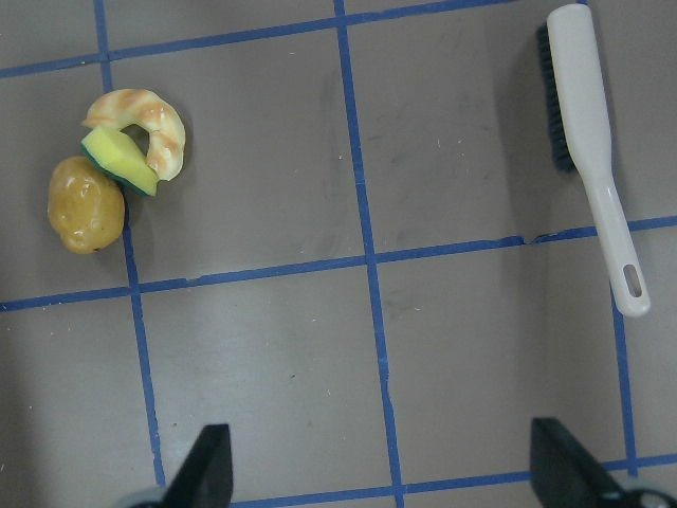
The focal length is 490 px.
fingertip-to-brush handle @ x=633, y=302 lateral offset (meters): right: 0.226
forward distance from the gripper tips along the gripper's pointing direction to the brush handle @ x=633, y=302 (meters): 0.244
